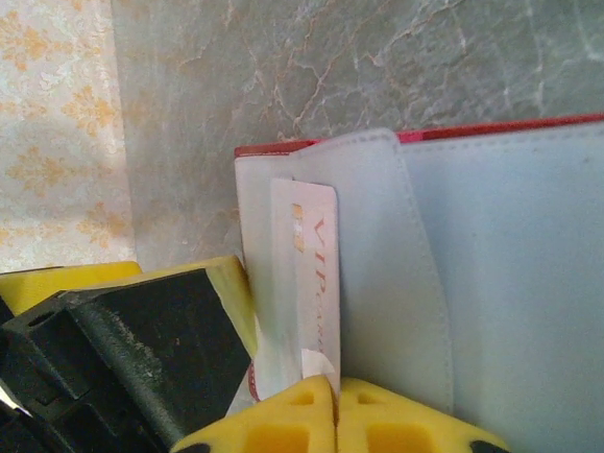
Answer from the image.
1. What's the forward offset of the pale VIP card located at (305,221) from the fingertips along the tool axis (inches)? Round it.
Something like 1in.
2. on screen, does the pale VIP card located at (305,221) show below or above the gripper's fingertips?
In the photo, the pale VIP card located at (305,221) is above the gripper's fingertips.
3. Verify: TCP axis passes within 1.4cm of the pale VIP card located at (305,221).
No.
